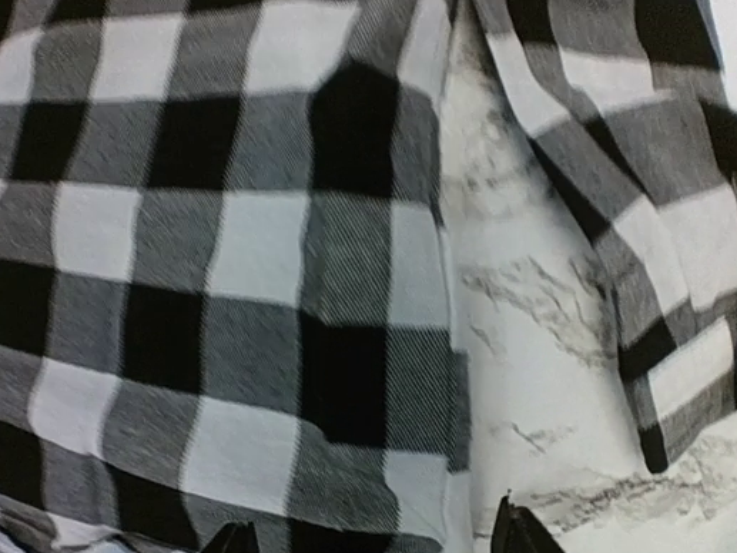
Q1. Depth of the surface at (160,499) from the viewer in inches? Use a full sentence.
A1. From the viewpoint of this photo, the surface at (160,499) is 7 inches away.

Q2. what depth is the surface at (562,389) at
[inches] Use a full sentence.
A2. The camera sees the surface at (562,389) at a depth of 7 inches.

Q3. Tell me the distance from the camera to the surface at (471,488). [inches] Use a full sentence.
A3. Looking through the camera, the surface at (471,488) is about 7 inches away.

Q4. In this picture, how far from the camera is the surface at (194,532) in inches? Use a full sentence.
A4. The distance from the camera to the surface at (194,532) is 7 inches.

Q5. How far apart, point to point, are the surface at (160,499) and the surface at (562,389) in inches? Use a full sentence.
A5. From the surface at (160,499) to the surface at (562,389) it is 7 inches.

